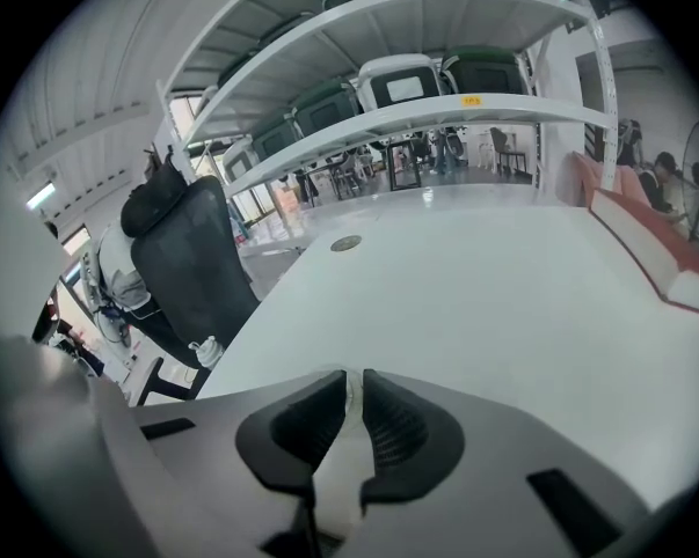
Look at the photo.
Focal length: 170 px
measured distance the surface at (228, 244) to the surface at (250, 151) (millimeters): 796
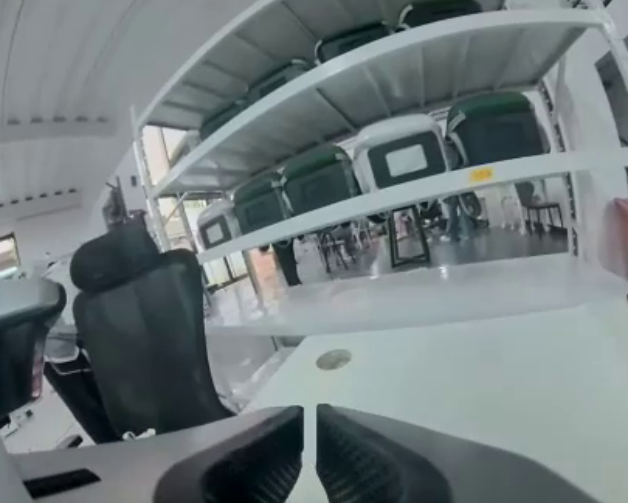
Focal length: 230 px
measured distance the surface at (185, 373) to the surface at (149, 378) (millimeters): 112
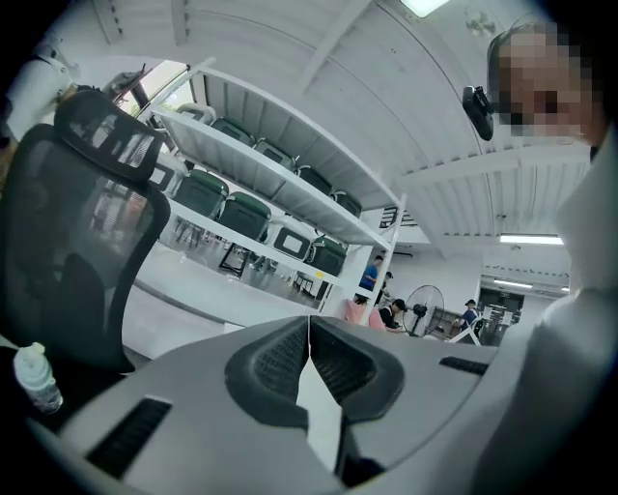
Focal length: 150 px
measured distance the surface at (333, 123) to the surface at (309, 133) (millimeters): 1157
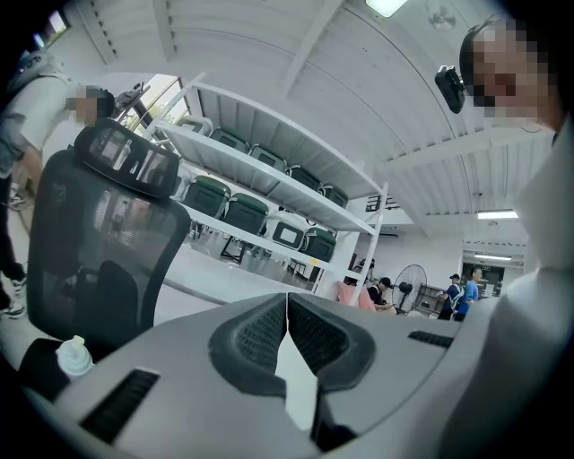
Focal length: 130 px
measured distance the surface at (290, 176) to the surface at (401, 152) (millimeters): 2219
